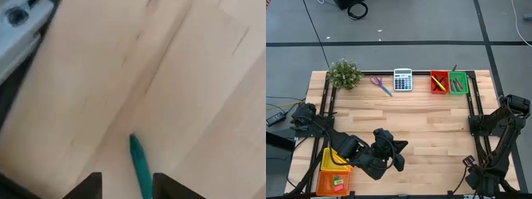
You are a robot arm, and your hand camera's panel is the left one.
### how far is the teal pen at pixel (144, 195) away from the gripper tips
(in cm) Just the number.
4.9

